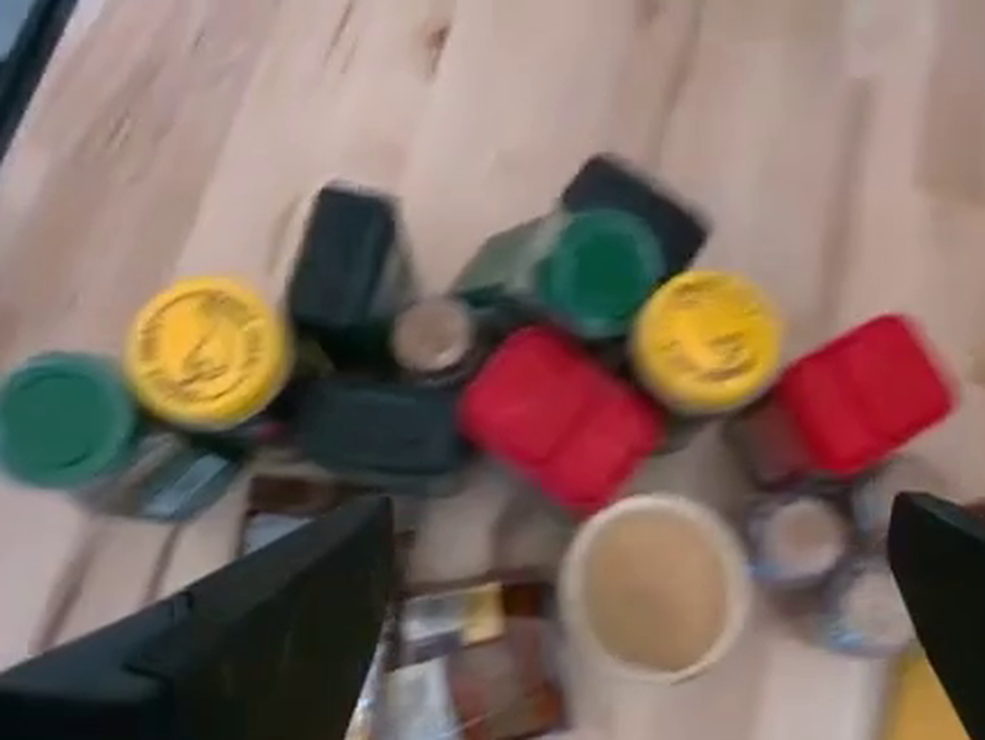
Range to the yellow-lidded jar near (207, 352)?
About 0.240 m.
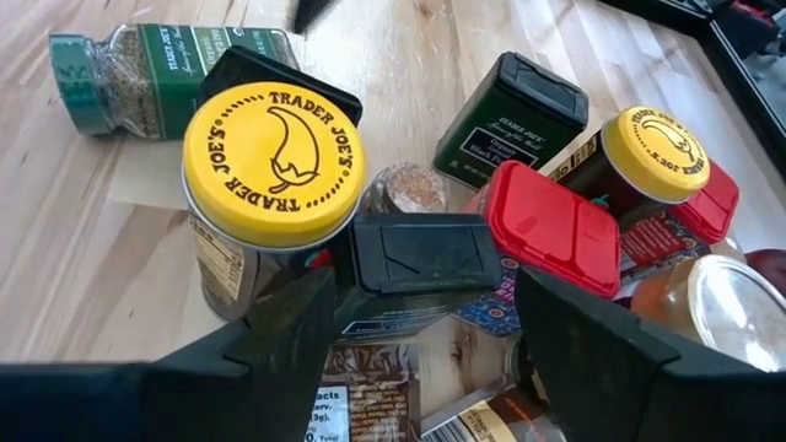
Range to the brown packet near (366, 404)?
About 0.178 m.
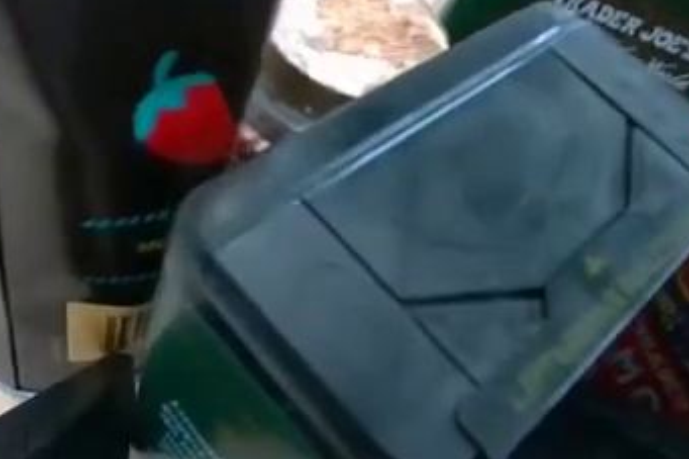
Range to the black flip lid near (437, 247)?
About 0.061 m.
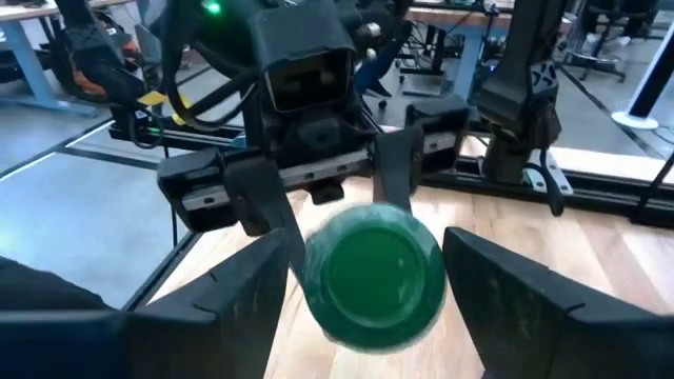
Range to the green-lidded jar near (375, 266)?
About 0.096 m.
